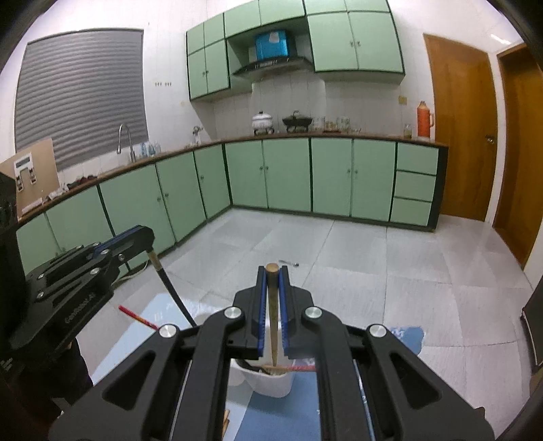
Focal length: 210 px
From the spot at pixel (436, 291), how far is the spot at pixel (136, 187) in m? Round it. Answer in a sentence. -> The distance from the spot at pixel (436, 291) to the spot at pixel (136, 187) is 2.1 meters.
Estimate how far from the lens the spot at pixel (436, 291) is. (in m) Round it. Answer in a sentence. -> In this image, the depth of the spot at pixel (436, 291) is roughly 0.9 meters.
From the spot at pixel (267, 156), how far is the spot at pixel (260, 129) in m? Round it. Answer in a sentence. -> In the real scene, the spot at pixel (267, 156) and the spot at pixel (260, 129) are separated by 0.4 meters, point to point.
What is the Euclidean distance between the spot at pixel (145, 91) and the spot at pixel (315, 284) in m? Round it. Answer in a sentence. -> The vector from the spot at pixel (145, 91) to the spot at pixel (315, 284) has a length of 2.4 meters.
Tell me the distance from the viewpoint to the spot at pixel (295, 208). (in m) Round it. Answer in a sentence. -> The distance from the camera to the spot at pixel (295, 208) comes out to 2.0 meters.
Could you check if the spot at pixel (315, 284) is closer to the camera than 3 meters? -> yes
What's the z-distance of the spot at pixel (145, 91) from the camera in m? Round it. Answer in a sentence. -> Relative to the camera, the spot at pixel (145, 91) sits at a depth of 1.5 meters.
